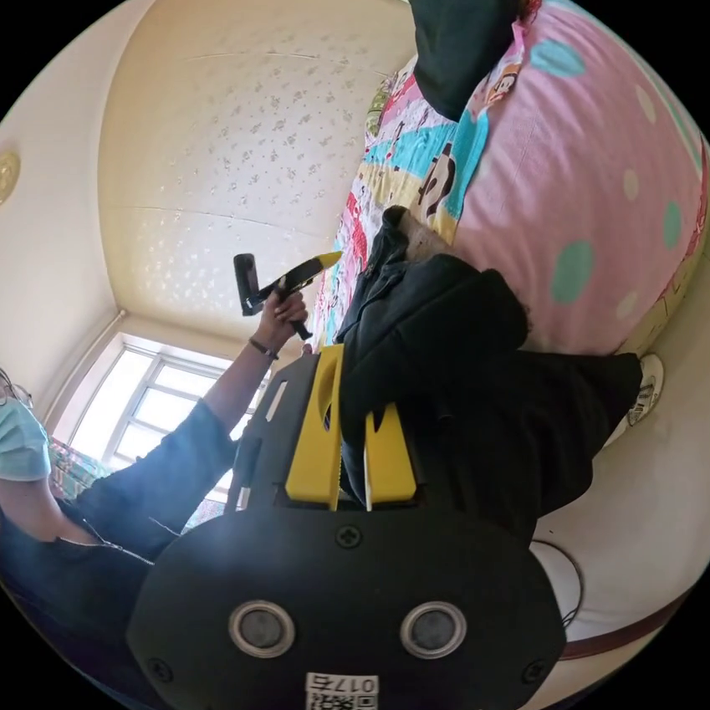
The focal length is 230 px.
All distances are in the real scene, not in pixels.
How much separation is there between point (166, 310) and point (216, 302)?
2.730ft

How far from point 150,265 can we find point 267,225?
1576 millimetres

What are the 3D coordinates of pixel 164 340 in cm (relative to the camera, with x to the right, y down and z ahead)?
(-242.8, -18.6, 238.6)

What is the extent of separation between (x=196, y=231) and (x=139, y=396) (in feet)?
6.542

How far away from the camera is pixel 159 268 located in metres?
2.012

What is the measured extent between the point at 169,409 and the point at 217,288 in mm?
1500

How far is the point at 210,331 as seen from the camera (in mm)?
2703

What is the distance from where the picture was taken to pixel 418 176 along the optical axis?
1.295 feet

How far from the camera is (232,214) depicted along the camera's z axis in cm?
175.5

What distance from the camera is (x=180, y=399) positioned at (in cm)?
227.5

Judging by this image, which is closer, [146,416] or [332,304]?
[332,304]

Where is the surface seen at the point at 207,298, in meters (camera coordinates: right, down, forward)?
(-1.719, -0.660, 2.371)

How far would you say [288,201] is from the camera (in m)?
1.731

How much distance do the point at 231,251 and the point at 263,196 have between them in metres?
0.649

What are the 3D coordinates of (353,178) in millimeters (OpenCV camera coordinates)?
(-3, -1448, 1610)

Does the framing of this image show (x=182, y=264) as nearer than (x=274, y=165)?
No

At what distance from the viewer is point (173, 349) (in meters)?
2.436

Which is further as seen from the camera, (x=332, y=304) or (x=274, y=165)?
(x=274, y=165)

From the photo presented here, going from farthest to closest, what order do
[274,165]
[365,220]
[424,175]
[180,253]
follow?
[180,253], [274,165], [365,220], [424,175]

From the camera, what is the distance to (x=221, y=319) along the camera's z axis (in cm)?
257.9

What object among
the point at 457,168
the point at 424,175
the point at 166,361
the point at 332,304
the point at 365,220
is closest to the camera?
the point at 457,168

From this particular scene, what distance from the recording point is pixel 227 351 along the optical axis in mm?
2681

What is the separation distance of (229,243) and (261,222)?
1.363ft
